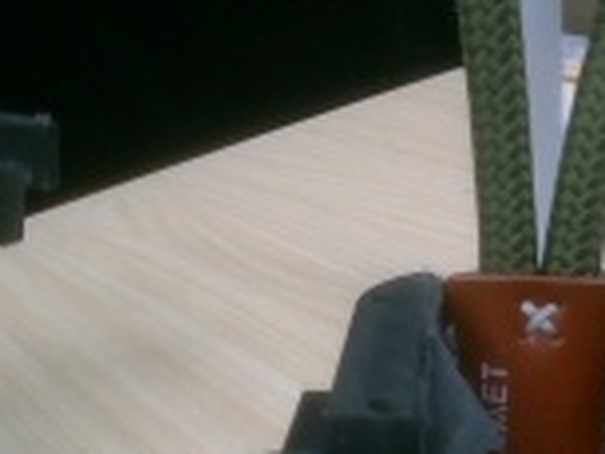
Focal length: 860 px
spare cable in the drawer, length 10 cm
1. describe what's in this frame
A dark gripper is over a light wood-grain surface, with an orange-brown tag on a green braided cord beside one of its fingers.
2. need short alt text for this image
Orange-brown tag on green cord beside gripper
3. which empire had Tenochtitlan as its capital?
Tenochtitlan was the capital of the Aztec Empire.
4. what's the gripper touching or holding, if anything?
Looks like one finger against the orange-brown tag
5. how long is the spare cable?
The spare cable is 10 cm long.
6. Of the spot at pixel (425, 120) and the spot at pixel (247, 69), which has the smaller depth?
The spot at pixel (425, 120)
7. Tell me how much more distant the spot at pixel (239, 69) is than the keychain at (535, 388).
Around 84.7 centimeters
